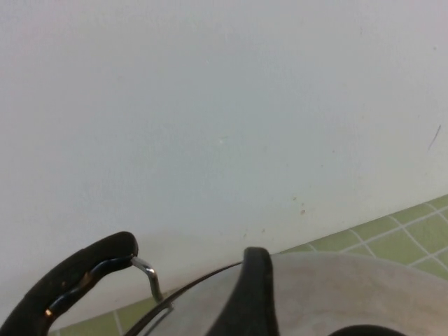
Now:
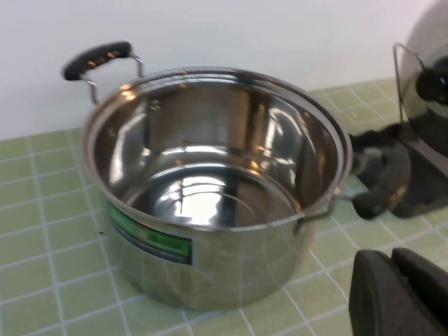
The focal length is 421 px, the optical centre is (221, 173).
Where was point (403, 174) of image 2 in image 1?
out of view
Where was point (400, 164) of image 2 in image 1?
out of view
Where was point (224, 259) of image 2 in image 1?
out of view
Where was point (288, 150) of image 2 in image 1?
out of view
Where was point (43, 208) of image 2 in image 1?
out of view
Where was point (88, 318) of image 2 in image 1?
out of view
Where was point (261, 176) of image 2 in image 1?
out of view
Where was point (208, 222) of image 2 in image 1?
out of view
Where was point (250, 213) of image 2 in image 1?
out of view
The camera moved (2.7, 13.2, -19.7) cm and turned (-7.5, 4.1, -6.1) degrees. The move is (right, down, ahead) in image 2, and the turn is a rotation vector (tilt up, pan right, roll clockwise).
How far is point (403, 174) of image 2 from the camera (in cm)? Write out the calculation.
In image 1: out of view, so can't triangulate
Depth ≈ 31.6 cm
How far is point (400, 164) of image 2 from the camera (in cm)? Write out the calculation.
In image 1: out of view, so can't triangulate
Depth ≈ 32.3 cm
